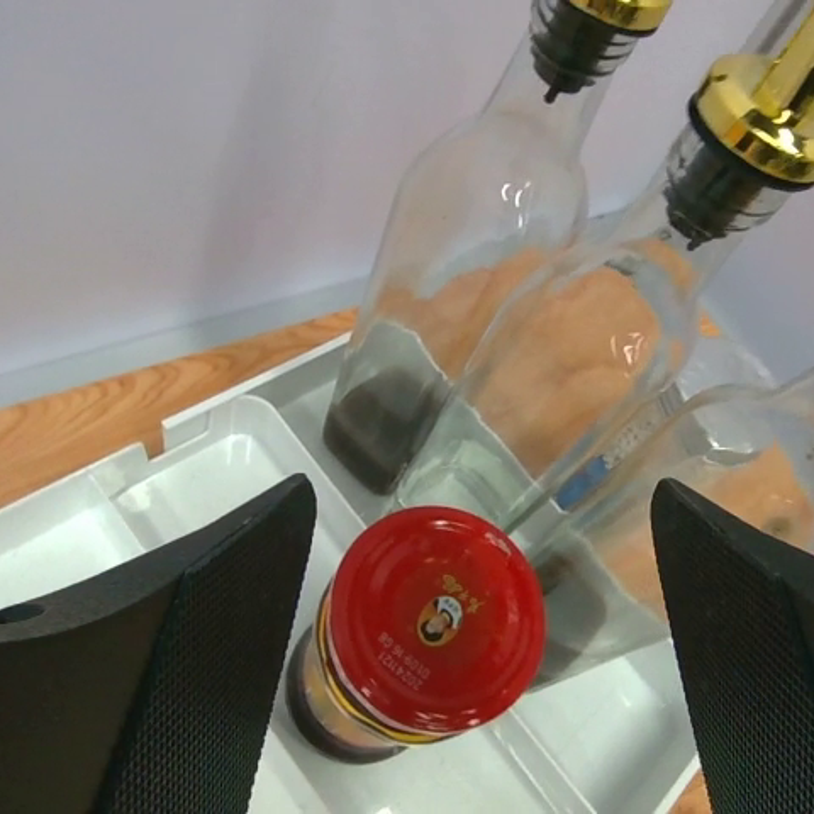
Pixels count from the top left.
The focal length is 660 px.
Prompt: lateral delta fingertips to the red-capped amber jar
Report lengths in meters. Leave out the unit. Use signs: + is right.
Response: -0.017

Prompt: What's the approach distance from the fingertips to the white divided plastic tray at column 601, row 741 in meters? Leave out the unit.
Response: 0.007

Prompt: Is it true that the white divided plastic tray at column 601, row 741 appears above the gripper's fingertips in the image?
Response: no

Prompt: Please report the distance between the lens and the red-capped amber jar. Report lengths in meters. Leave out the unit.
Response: 0.183

